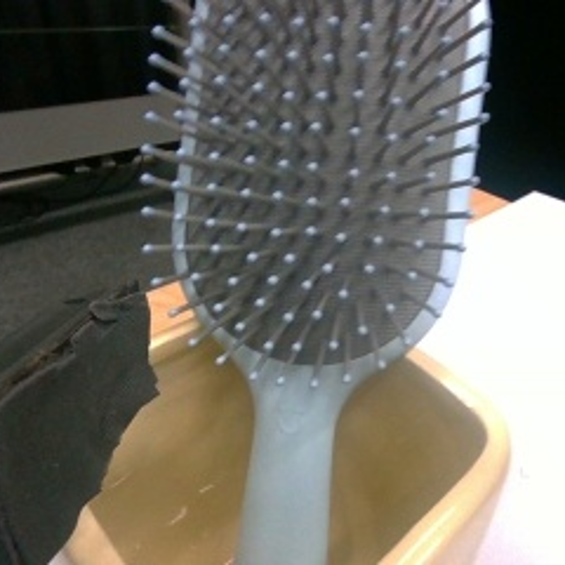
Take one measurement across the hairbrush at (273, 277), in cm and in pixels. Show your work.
Real span ~ 6.0 cm
Opposite edges: (175, 272), (452, 287)
Span in the image = sqrt((452 - 175)**2 + (287 - 272)**2) = 277 px
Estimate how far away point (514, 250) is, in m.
0.41
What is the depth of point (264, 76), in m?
0.10
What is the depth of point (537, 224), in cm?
44.6
